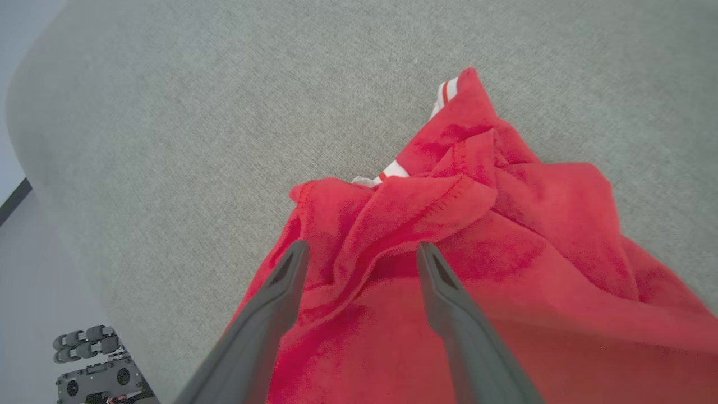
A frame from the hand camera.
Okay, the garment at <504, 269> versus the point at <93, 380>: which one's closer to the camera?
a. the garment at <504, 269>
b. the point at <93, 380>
a
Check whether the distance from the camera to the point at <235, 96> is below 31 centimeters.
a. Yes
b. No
a
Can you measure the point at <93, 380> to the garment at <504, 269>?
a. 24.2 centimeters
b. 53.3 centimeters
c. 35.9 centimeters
b
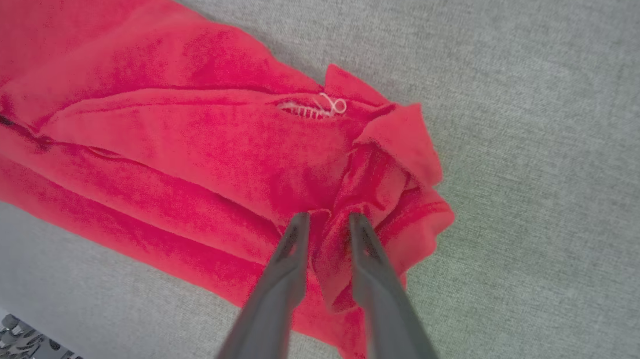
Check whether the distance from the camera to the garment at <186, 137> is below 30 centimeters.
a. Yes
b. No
a
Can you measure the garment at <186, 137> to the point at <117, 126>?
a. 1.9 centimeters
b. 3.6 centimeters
b
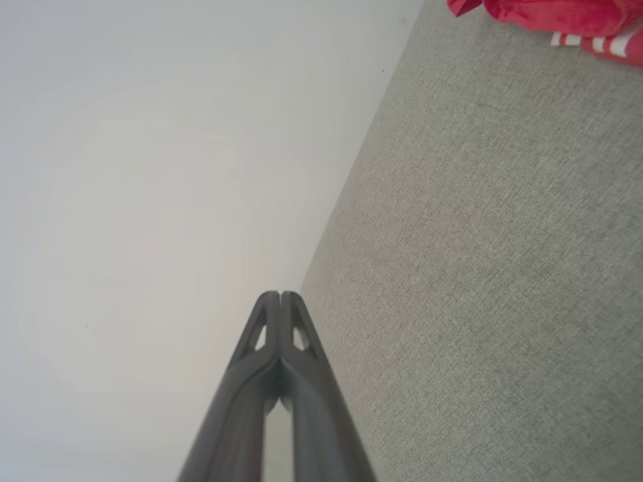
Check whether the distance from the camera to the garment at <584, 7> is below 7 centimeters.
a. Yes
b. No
b
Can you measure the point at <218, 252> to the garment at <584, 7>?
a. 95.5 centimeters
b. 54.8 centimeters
b
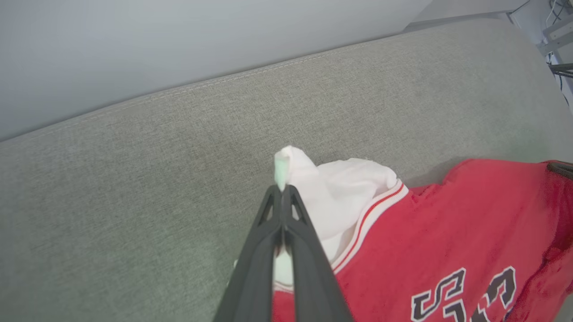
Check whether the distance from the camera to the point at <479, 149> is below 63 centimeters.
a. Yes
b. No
a
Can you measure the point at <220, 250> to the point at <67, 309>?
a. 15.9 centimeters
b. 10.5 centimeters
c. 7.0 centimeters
b
